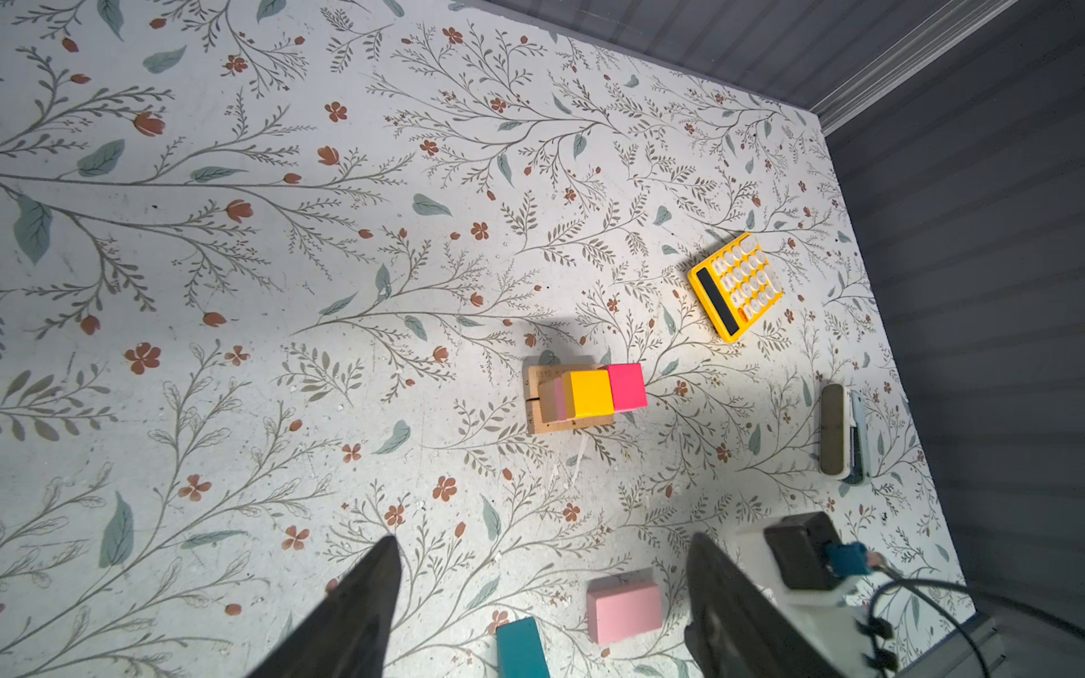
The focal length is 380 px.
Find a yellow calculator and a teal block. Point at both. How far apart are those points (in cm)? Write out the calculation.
Yellow calculator: pixel (736, 283), depth ~ 43.5 cm
Teal block: pixel (525, 643), depth ~ 26.7 cm
Offset in the image plane ~ 34.8 cm
Depth offset = 43.5 - 26.7 = 16.8 cm
Straight-line distance = sqrt(offset in the image plane**2 + depth offset**2) = sqrt(34.8**2 + 16.8**2) = 38.6 cm
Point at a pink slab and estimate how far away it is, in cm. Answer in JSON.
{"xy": [627, 608], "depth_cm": 29.7}
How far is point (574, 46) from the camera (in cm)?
43.9
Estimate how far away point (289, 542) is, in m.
0.236
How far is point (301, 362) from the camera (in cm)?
26.0
